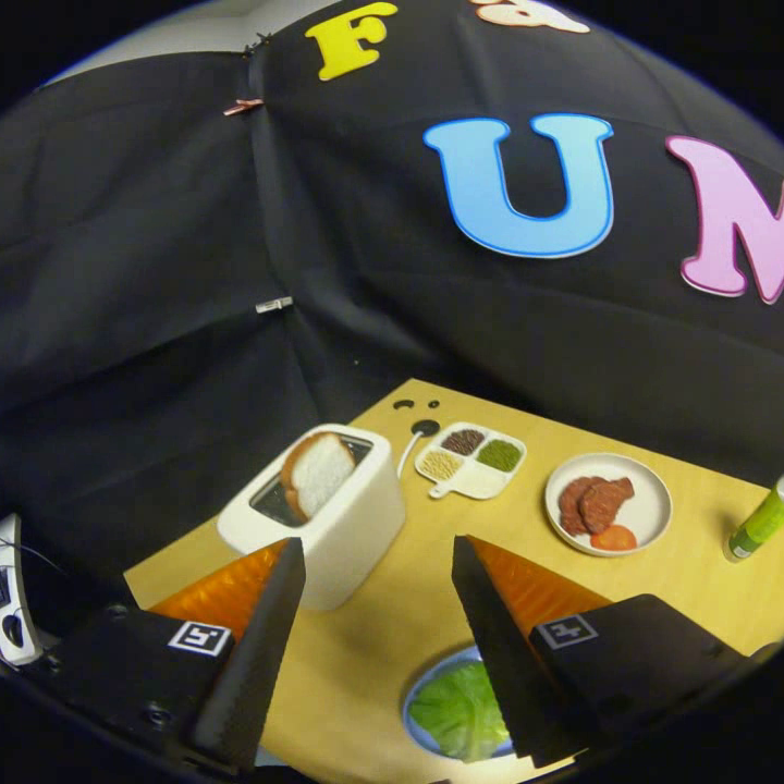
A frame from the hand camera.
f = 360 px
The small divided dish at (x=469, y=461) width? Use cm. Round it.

~18 cm.

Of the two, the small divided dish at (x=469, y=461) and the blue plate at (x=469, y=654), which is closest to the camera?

The blue plate.

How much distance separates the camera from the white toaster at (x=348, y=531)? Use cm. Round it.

~34 cm.

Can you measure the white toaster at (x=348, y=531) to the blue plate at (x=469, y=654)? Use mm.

~212 mm.

